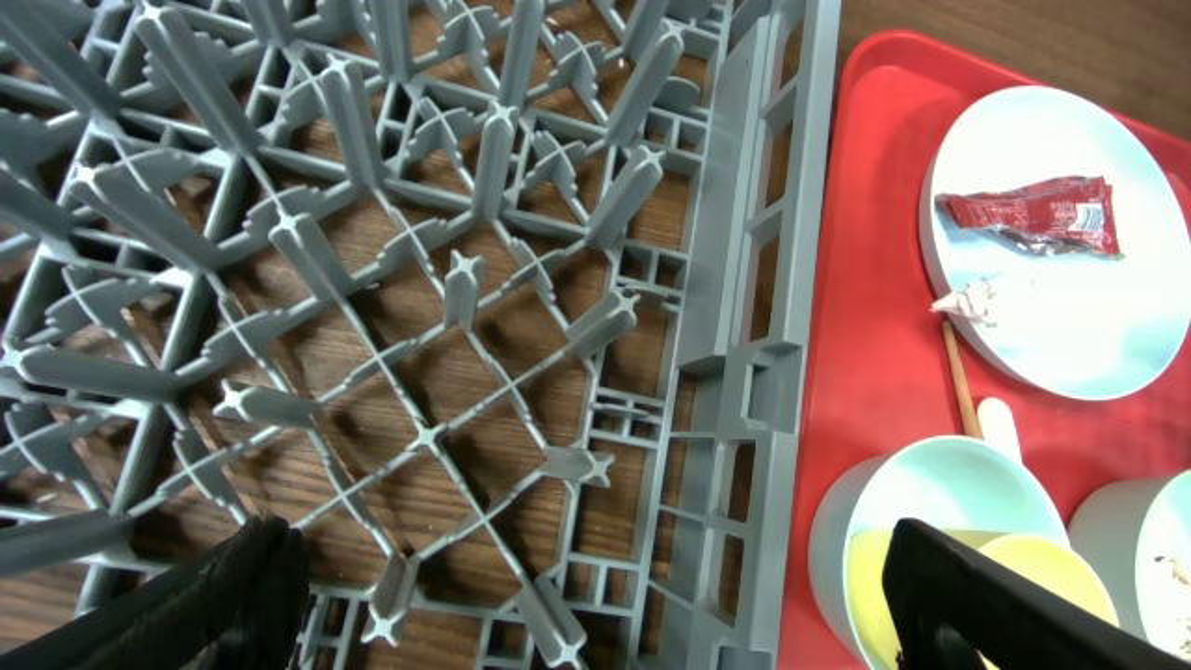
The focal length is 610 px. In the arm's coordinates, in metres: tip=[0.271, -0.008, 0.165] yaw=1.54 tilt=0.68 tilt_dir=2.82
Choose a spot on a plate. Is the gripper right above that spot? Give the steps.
Plate: pixel (1089, 345)
Where the gripper would land: (505, 491)
Offset right in the picture ≈ 0.337 m
Offset up in the picture ≈ 0.079 m
Picture right, in the arm's axes = (cos(yaw), sin(yaw)) = (cos(1.54), sin(1.54)) = (0.031, 1.000)
Picture up, in the arm's axes = (-sin(yaw), cos(yaw)) = (-1.000, 0.031)
Move = offset right · picture right + offset up · picture up = 0.337 · (0.031, 1.000) + 0.079 · (-1.000, 0.031) = (-0.069, 0.339) m
Goal = tip + move = (0.271, -0.008) + (-0.069, 0.339) = (0.202, 0.331) m
Distance to move = √((-0.069)² + 0.339²) = 0.346 m
Lined up (within 0.02 m)? 0.346 ≥ 0.02, so no
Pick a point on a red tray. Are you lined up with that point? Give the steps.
Red tray: pixel (879, 406)
Where the gripper would land: (505, 491)
Offset right in the picture ≈ 0.193 m
Offset up in the picture ≈ 0.040 m
Picture right, in the arm's axes = (cos(yaw), sin(yaw)) = (cos(1.54), sin(1.54)) = (0.031, 1.000)
Picture up, in the arm's axes = (-sin(yaw), cos(yaw)) = (-1.000, 0.031)
Move = offset right · picture right + offset up · picture up = 0.193 · (0.031, 1.000) + 0.040 · (-1.000, 0.031) = (-0.034, 0.194) m
Goal = tip + move = (0.271, -0.008) + (-0.034, 0.194) = (0.237, 0.186) m
Distance to move = √((-0.034)² + 0.194²) = 0.197 m
Lined up (within 0.02 m)? 0.197 ≥ 0.02, so no
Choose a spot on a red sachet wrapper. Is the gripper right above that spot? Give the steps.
Red sachet wrapper: pixel (1052, 214)
Where the gripper would land: (505, 491)
Offset right in the picture ≈ 0.304 m
Offset up in the picture ≈ 0.150 m
Picture right, in the arm's axes = (cos(yaw), sin(yaw)) = (cos(1.54), sin(1.54)) = (0.031, 1.000)
Picture up, in the arm's axes = (-sin(yaw), cos(yaw)) = (-1.000, 0.031)
Move = offset right · picture right + offset up · picture up = 0.304 · (0.031, 1.000) + 0.150 · (-1.000, 0.031) = (-0.141, 0.309) m
Goal = tip + move = (0.271, -0.008) + (-0.141, 0.309) = (0.130, 0.301) m
Distance to move = √((-0.141)² + 0.309²) = 0.340 m
Lined up (within 0.02 m)? 0.340 ≥ 0.02, so no
